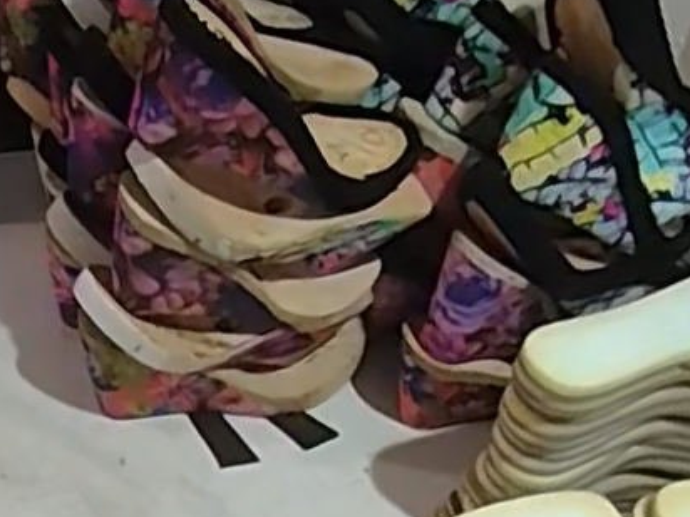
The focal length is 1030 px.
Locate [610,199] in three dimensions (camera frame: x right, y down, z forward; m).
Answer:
(0.173, -0.038, 0.739)

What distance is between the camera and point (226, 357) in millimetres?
732

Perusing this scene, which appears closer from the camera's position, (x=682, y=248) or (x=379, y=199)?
(x=379, y=199)

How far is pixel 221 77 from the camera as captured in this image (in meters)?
0.563

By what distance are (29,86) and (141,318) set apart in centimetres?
27.3

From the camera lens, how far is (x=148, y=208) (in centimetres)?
62.6

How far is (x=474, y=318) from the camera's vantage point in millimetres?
735

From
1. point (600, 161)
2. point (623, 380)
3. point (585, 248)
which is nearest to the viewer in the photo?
point (623, 380)

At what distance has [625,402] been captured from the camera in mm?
662

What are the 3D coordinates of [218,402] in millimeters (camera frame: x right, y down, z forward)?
(-96, 110, 780)

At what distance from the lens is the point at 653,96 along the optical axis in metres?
0.694

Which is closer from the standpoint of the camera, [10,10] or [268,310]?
[268,310]

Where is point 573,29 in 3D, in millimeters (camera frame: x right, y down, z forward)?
(136, -139, 680)

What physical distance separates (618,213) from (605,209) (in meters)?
0.011

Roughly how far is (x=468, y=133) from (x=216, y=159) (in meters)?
0.222

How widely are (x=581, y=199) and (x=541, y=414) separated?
17.2cm

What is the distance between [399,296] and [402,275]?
20 mm

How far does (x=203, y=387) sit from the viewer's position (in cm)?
76.4

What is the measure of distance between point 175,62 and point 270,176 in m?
0.115

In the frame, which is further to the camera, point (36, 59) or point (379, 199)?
point (36, 59)

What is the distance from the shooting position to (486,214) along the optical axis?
2.434ft

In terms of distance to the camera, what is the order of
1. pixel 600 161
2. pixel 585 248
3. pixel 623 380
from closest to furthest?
pixel 623 380 → pixel 600 161 → pixel 585 248

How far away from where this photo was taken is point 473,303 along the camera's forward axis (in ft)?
2.390
